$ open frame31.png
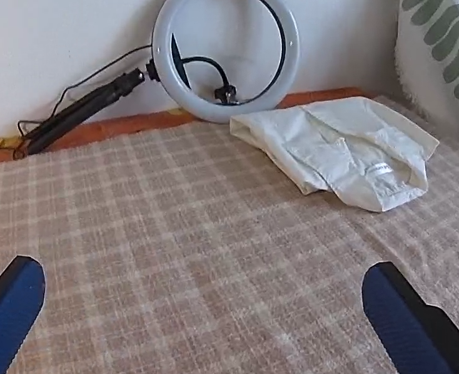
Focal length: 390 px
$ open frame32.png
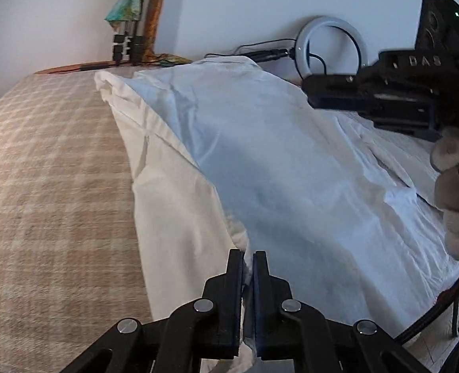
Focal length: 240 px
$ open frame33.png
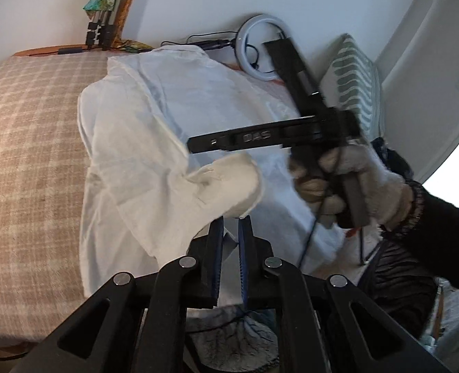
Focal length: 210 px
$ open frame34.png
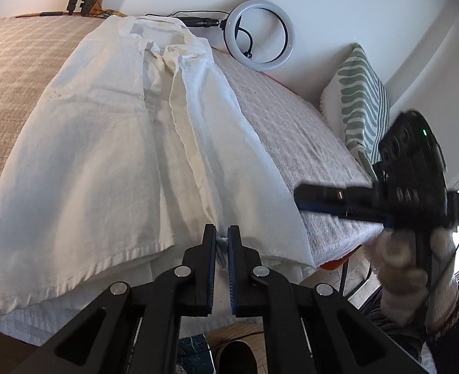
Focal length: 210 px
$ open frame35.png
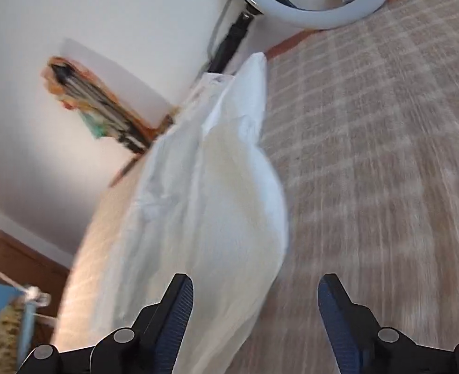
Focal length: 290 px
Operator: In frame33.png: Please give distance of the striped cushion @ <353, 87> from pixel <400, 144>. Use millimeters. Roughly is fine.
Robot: 718 mm
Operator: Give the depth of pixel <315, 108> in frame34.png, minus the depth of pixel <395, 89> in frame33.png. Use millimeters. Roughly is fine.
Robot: -299 mm
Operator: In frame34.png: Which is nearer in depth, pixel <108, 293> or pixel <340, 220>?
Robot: Pixel <108, 293>
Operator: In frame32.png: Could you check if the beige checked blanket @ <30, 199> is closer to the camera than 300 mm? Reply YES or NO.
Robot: YES
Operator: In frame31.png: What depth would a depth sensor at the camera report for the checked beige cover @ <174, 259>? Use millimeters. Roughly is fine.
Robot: 386 mm
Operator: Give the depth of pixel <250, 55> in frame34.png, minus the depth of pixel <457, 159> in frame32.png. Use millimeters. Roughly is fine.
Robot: 494 mm
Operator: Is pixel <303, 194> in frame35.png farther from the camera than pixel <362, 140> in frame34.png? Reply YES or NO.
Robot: NO
